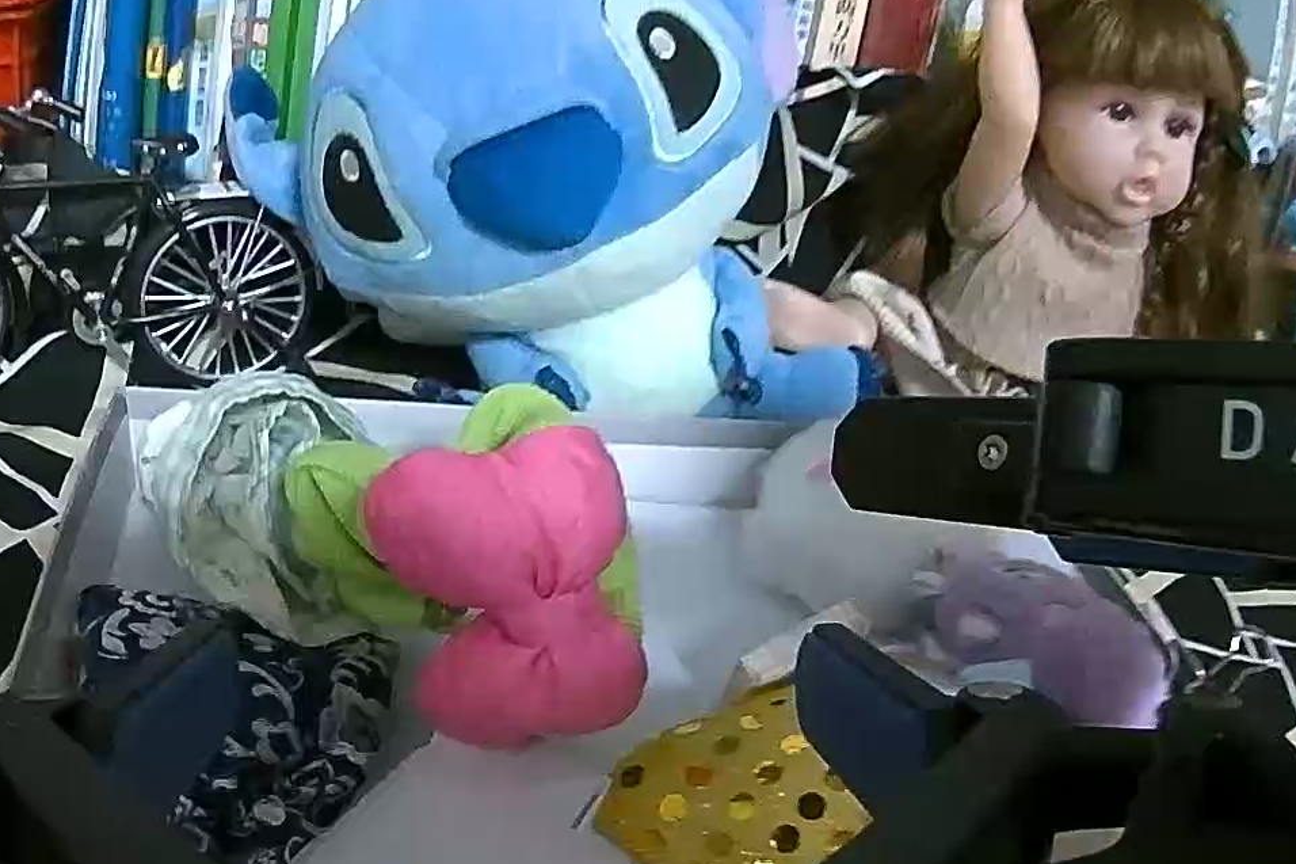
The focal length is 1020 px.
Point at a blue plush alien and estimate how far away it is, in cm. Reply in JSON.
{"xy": [532, 148], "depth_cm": 26.2}
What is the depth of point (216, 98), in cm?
35.8
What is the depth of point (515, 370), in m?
0.329
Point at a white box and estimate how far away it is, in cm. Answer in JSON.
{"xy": [98, 514], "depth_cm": 25.5}
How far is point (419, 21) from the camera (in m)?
0.269
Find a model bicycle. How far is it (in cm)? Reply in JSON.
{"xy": [84, 297], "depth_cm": 33.7}
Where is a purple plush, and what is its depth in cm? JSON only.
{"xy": [1047, 623], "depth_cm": 23.2}
